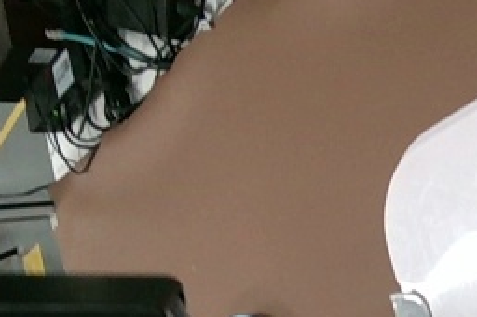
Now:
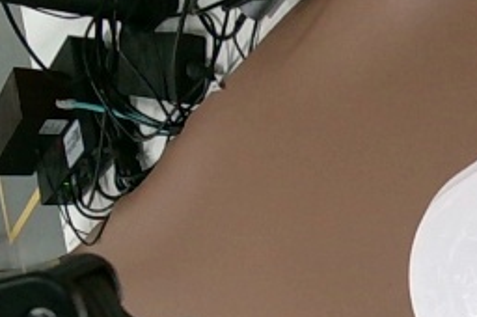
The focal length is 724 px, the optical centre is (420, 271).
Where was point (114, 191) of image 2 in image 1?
[103, 121]
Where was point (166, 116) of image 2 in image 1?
[156, 51]
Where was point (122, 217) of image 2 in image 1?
[111, 147]
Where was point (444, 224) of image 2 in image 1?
[415, 173]
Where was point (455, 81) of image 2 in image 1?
[432, 36]
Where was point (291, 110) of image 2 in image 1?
[278, 54]
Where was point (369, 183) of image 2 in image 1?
[351, 127]
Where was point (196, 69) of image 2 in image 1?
[186, 8]
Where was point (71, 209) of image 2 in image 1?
[60, 137]
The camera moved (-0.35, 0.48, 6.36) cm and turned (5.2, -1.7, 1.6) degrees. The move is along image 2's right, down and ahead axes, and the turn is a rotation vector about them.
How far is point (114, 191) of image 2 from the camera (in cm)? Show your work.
Same point in image 1: (103, 121)
Lens distortion: small
Without the rotation = (103, 121) rotated by (-5.2, 1.7, -1.6) degrees = (129, 198)
Disparity in x = 129 - 114 = 15 px
Pixels from centre = 129 - 420 = -291 px
Depth = (focal length · move right - pixels from centre · move ahead) / disparity = (724 · (-0.35) - (-291) · 6.36) / 15 = (-253.4 - (-1850.76)) / 15 = 1597.36 / 15 = 106.5 cm
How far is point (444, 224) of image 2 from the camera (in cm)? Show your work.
Same point in image 1: (415, 173)
Lens distortion: small
Without the rotation = (415, 173) rotated by (-5.2, 1.7, -1.6) degrees = (435, 239)
Disparity in y = 239 - 224 = 15 px
Pixels from centre = 239 - 271 = -32 px
Depth = (focal length · move down - pixels from centre · move ahead) / disparity = (724 · 0.48 - (-32) · 6.36) / 15 = (347.52 - (-203.52)) / 15 = 551.04 / 15 = 36.7 cm
